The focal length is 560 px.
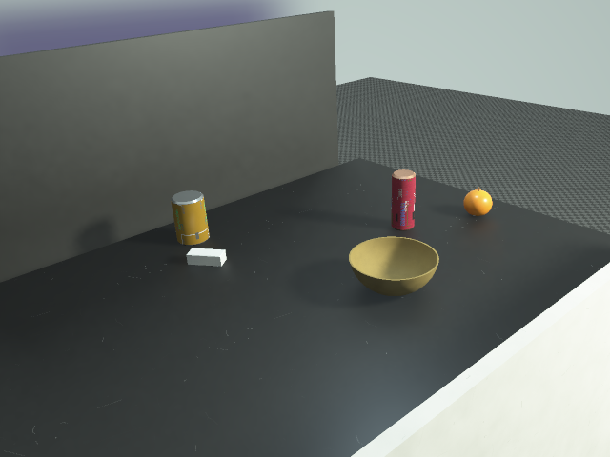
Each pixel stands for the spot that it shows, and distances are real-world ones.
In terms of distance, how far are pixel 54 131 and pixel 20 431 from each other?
28.10 inches

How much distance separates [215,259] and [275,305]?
208 mm

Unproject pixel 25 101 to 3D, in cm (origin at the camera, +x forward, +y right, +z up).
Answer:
(121.8, -60.4, 27.5)

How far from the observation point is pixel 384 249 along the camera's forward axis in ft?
3.759

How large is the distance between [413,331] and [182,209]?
58.4 cm

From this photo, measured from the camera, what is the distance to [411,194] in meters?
1.266

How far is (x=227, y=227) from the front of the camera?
4.516ft

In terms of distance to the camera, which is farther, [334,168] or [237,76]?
[334,168]

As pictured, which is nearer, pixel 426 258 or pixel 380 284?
pixel 380 284

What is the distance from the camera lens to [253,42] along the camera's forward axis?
1536 millimetres

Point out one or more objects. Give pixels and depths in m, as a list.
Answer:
- bowl (394, 265): 1.139 m
- block (206, 257): 1.198 m
- can (190, 217): 1.262 m

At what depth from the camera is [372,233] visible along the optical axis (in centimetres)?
130.2

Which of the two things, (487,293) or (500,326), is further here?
(487,293)

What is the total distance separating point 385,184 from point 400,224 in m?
0.299

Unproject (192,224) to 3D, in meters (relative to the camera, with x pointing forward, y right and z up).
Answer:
(1.270, -0.254, 0.010)

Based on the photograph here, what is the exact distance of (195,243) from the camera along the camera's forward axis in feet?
4.237

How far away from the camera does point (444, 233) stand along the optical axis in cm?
128.2

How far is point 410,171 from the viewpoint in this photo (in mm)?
1272
